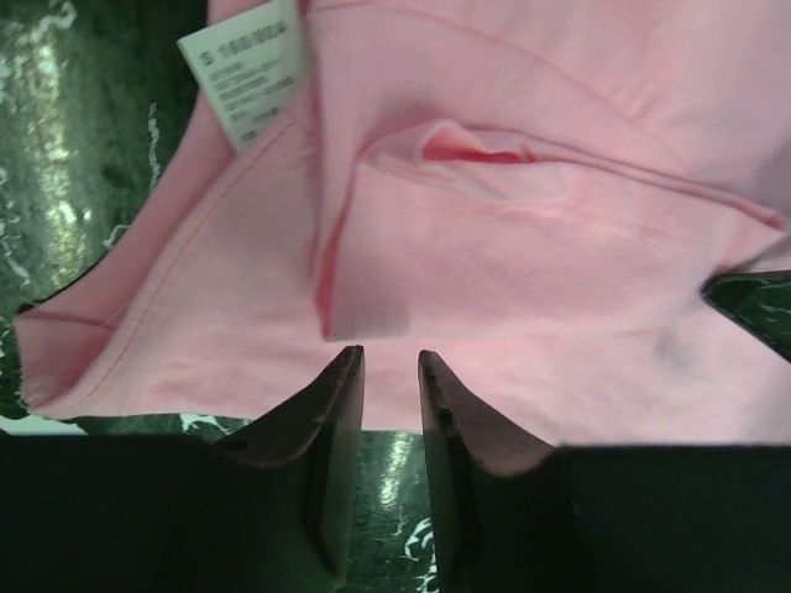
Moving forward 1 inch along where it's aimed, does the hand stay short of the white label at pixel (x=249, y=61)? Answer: yes
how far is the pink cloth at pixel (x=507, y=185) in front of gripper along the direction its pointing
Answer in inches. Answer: 2.2 inches
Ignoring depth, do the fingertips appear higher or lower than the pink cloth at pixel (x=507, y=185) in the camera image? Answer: lower
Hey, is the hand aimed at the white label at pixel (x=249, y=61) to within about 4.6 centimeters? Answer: no
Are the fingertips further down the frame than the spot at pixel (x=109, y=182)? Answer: yes
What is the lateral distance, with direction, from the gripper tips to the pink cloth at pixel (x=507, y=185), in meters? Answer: right 0.039 meters
